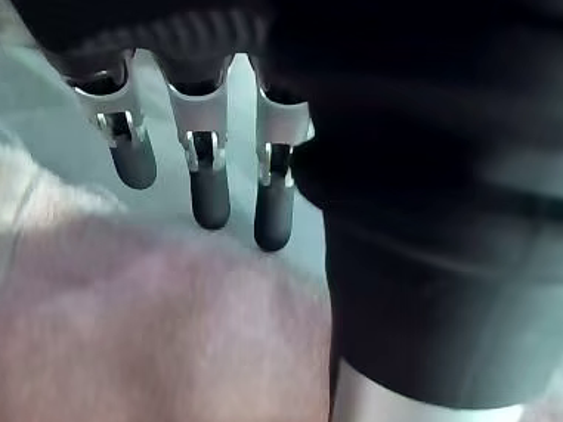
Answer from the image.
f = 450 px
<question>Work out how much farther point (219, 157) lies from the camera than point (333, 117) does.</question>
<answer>11 centimeters</answer>
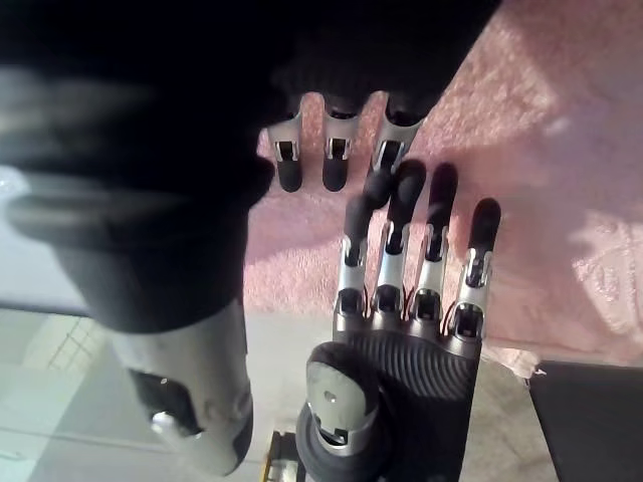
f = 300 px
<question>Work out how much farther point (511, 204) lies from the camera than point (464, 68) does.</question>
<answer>3 centimeters</answer>
